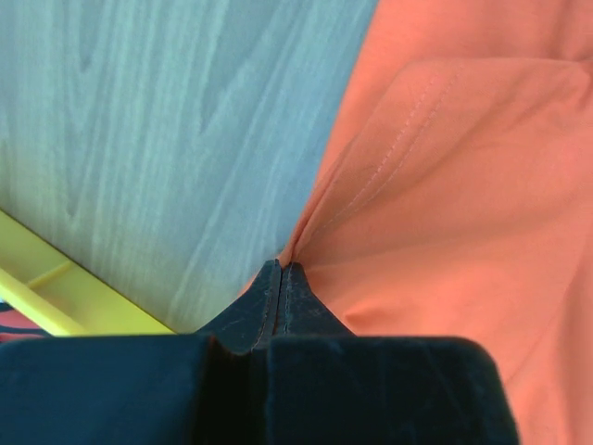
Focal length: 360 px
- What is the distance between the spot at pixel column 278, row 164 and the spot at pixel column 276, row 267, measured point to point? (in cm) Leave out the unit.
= 9.4
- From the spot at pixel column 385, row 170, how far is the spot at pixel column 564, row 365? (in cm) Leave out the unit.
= 14.2
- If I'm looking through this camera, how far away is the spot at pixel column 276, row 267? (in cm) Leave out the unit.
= 13.2
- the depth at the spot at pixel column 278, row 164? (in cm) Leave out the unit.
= 21.1
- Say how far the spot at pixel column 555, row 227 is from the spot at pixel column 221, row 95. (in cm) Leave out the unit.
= 18.5
